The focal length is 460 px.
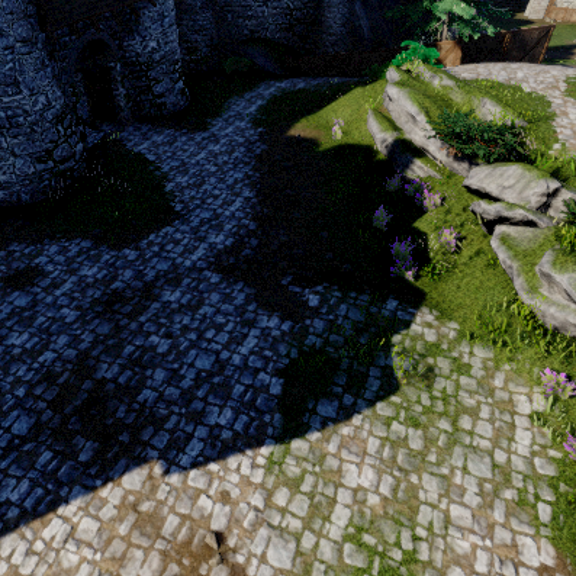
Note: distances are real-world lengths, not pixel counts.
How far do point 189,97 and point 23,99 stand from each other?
1080 centimetres

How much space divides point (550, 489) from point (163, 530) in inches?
262

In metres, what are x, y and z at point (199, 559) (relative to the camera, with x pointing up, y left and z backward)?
(-4.20, 1.47, -7.83)

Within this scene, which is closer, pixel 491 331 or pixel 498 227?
pixel 491 331

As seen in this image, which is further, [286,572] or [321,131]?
[321,131]

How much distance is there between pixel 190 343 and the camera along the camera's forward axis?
429 inches

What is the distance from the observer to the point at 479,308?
12121 mm

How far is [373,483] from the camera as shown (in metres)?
9.03

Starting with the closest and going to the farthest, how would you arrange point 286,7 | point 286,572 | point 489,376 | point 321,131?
point 286,572
point 489,376
point 321,131
point 286,7

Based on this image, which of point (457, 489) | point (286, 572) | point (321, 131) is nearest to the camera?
point (286, 572)

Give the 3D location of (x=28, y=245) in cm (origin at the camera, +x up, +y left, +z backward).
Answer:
(131, 811, -1340)

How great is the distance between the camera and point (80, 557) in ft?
25.1

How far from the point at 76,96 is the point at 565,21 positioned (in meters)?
39.3

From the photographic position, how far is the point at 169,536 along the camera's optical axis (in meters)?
8.00

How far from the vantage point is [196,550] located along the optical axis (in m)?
7.91

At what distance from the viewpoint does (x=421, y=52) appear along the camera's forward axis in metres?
19.9

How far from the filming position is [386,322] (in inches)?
457

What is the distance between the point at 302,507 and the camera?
859 cm

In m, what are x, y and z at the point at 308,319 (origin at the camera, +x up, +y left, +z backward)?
(-0.69, -0.40, -11.67)

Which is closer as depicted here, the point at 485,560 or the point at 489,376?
the point at 485,560

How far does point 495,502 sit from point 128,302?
8.80 metres

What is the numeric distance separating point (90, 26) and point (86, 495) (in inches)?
644

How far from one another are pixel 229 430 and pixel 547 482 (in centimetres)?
561
